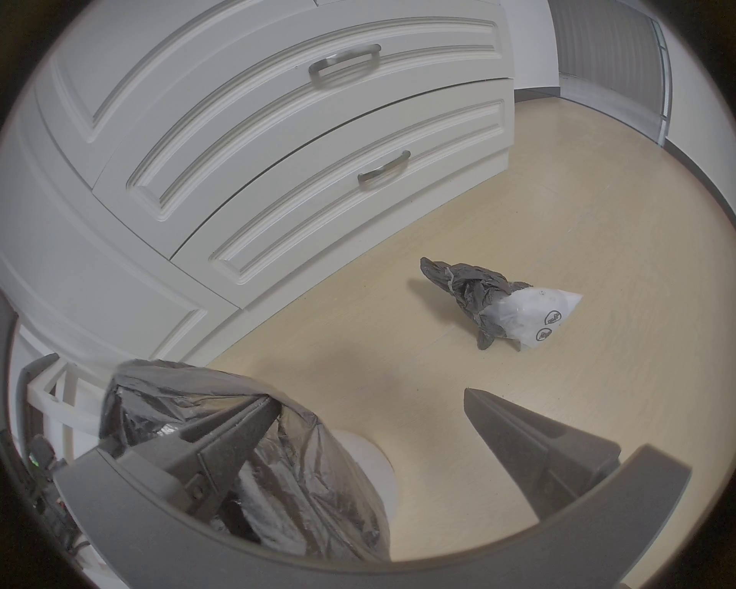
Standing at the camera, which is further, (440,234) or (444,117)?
(440,234)

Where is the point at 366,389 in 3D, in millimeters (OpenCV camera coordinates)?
(-3, 155, 308)

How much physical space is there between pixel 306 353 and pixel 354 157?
37.0 centimetres

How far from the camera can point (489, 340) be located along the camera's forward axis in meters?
0.26

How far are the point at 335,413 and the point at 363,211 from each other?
1.213 ft

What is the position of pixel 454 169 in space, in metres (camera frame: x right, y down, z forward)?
(0.192, -0.280, 0.377)

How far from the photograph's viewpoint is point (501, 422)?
0.06 m

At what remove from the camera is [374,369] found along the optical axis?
32.0 cm

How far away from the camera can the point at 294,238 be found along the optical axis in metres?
0.34

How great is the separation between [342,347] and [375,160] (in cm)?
33.8

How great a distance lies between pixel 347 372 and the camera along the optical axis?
334mm

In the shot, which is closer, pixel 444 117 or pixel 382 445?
pixel 382 445

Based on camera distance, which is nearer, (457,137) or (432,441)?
(432,441)

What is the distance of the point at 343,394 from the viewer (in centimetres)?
31.6

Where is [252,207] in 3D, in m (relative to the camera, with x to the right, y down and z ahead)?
(-0.182, -0.138, 0.270)

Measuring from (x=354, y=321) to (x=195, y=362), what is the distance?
19.06 inches

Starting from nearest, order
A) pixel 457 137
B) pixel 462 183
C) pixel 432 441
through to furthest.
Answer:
1. pixel 432 441
2. pixel 457 137
3. pixel 462 183

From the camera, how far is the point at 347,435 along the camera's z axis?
0.887ft

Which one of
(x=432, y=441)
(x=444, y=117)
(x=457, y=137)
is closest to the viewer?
(x=432, y=441)

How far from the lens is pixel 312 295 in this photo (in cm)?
45.1

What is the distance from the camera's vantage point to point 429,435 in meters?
0.24

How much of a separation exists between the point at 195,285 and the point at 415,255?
443 millimetres

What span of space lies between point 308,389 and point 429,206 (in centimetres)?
47.5
